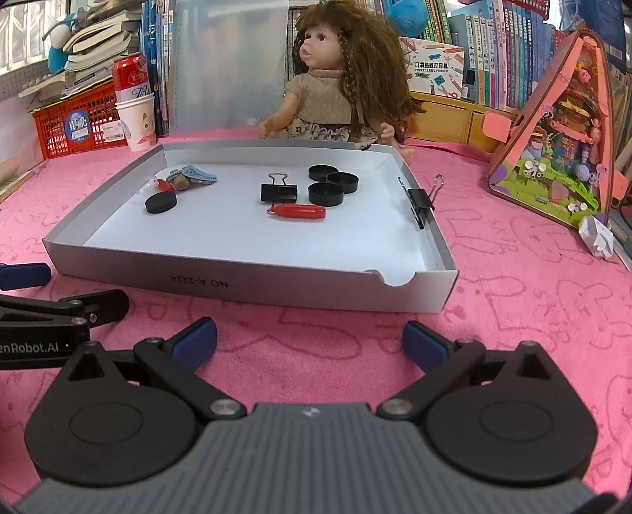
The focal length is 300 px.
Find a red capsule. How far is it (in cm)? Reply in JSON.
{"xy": [300, 212], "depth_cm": 24.4}
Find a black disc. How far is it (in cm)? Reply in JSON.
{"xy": [161, 204], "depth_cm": 25.6}
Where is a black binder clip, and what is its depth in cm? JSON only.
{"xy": [279, 193], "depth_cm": 26.5}
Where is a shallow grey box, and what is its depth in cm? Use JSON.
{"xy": [245, 283], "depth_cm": 16.1}
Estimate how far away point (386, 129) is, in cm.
33.1
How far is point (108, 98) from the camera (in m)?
0.438
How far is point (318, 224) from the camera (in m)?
0.242
